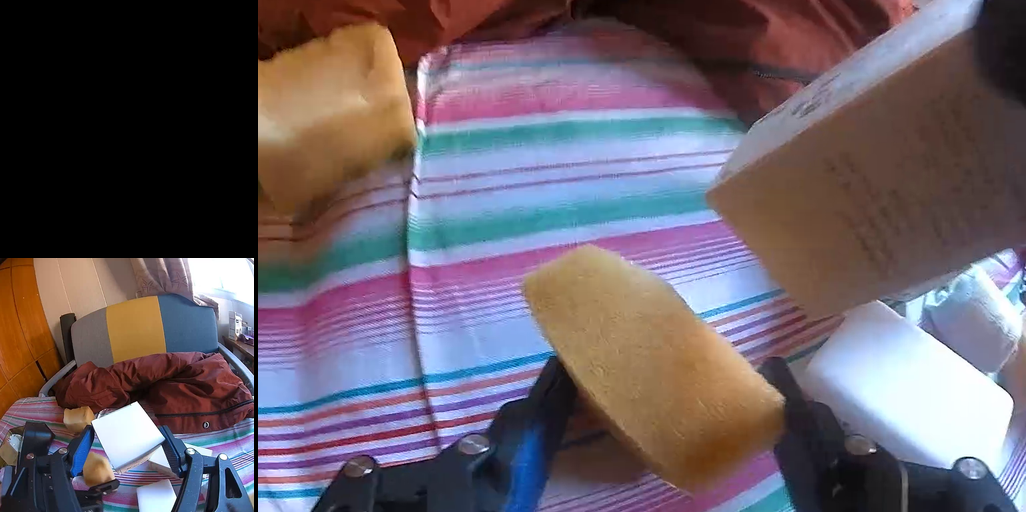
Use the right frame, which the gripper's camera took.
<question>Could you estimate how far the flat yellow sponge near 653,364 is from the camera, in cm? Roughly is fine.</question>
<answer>9 cm</answer>
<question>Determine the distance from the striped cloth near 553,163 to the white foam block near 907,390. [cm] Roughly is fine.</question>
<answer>18 cm</answer>
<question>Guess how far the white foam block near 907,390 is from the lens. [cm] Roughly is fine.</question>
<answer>14 cm</answer>
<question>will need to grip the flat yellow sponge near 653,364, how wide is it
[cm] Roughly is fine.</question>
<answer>3 cm</answer>
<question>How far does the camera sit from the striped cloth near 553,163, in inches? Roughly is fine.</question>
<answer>7 in</answer>
